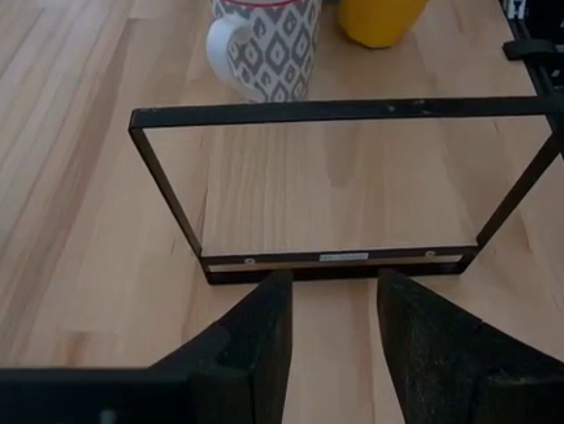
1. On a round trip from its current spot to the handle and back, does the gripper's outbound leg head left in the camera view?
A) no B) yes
B
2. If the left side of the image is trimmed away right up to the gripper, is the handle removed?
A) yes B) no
A
